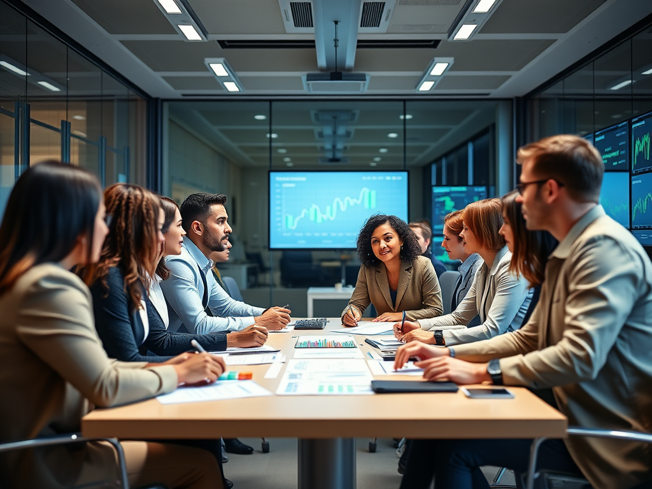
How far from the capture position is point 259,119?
6.95 meters

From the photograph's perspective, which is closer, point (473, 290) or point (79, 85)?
point (473, 290)

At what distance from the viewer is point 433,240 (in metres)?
7.00

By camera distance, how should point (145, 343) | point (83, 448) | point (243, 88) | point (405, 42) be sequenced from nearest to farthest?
point (83, 448)
point (145, 343)
point (405, 42)
point (243, 88)

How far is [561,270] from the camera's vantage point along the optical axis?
5.42 ft

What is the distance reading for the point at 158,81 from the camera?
5992 mm

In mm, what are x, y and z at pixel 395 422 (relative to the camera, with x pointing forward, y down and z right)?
(1285, 425, 165)

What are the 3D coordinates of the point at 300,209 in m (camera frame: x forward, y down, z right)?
(6.98, -0.46, -0.33)

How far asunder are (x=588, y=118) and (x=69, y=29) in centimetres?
478

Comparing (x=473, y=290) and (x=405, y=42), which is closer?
(x=473, y=290)

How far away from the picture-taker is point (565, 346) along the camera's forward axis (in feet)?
4.84

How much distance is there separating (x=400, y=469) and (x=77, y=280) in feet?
7.42

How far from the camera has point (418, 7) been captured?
4133 mm

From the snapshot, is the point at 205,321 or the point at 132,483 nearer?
the point at 132,483

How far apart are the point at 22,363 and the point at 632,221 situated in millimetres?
4563

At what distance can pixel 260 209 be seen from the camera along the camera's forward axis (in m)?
7.03

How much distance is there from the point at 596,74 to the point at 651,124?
3.61ft

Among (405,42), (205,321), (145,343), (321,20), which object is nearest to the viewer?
(145,343)

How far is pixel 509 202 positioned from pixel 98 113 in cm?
460

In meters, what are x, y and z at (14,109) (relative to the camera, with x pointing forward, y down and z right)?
(3.80, -0.95, -2.20)

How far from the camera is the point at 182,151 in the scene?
702 cm

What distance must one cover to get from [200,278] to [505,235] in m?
1.66

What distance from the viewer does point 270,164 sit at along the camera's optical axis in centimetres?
701
